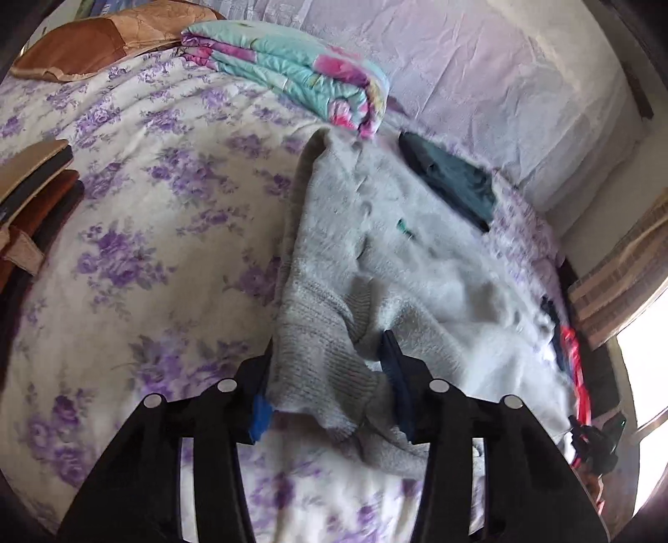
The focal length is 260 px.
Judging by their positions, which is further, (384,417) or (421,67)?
(421,67)

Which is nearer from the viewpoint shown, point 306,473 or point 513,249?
point 306,473

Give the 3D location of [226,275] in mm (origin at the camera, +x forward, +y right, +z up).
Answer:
(141, -62, -1)

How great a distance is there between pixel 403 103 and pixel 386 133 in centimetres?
25.9

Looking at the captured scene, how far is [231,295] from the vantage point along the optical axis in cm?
13.7

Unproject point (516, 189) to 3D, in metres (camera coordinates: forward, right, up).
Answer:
(0.767, 0.719, 0.329)

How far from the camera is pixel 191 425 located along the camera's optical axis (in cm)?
6.1

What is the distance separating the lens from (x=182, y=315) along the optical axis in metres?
0.11

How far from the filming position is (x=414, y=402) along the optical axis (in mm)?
71

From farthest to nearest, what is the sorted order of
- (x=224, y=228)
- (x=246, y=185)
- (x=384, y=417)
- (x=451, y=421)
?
(x=246, y=185) → (x=224, y=228) → (x=384, y=417) → (x=451, y=421)

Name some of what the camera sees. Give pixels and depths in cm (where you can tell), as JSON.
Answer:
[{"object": "bed", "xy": [125, 201], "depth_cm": 12.4}, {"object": "grey knit pants", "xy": [376, 259]}]

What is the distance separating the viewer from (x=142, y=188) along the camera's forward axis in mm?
136

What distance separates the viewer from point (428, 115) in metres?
0.69

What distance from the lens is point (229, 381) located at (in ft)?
0.25

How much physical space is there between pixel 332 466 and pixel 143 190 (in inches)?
8.11

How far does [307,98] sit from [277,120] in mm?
118

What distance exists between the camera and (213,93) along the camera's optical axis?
25.0 centimetres

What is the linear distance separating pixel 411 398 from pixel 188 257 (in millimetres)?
134
